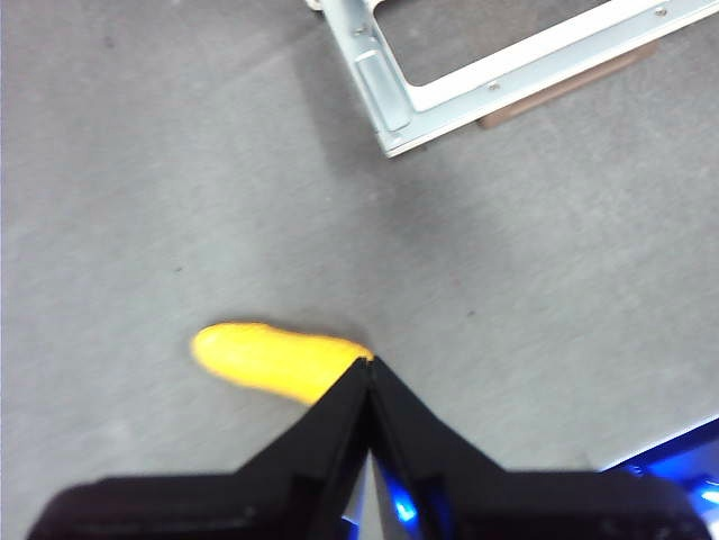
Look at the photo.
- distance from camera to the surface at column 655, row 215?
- The depth is 14.1 in.
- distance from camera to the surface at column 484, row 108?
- The depth is 13.5 in.
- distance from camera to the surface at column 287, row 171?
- The depth is 16.5 in.
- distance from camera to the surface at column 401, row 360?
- The depth is 14.3 in.
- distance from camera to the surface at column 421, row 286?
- The depth is 14.7 in.
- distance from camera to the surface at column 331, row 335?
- The depth is 14.8 in.
